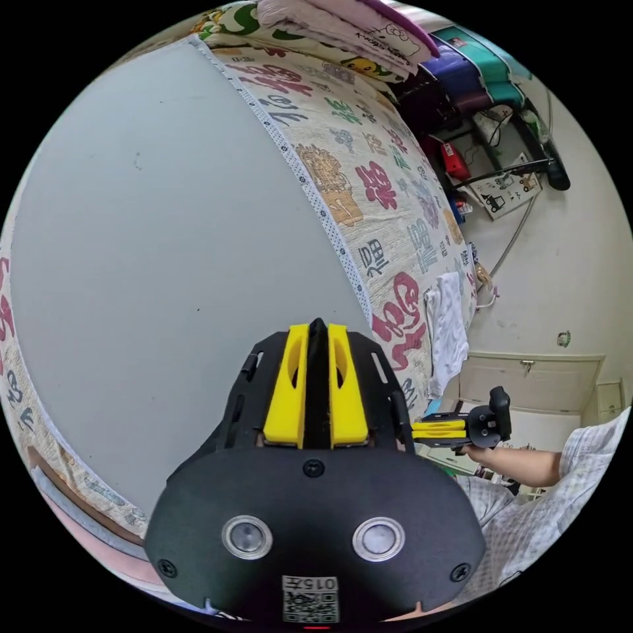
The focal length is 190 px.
Find a grey mat and give the pixel. [165, 231]
